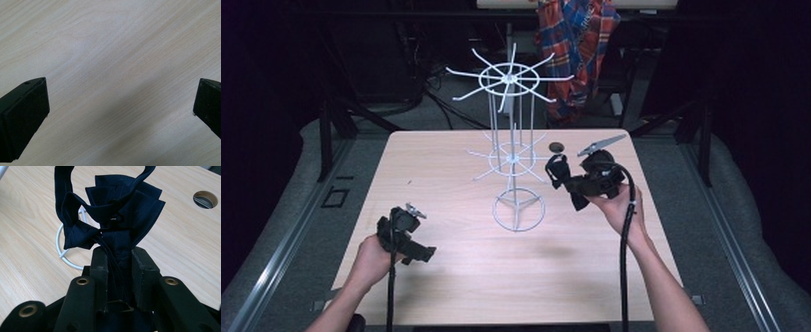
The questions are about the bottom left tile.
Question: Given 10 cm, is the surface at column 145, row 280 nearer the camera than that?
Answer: yes

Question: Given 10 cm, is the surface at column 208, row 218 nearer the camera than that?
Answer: no

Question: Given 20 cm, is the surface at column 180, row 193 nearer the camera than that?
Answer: no

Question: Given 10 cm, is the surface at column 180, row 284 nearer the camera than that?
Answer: yes

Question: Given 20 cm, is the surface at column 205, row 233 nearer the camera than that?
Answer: no

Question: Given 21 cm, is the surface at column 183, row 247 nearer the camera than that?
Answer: no

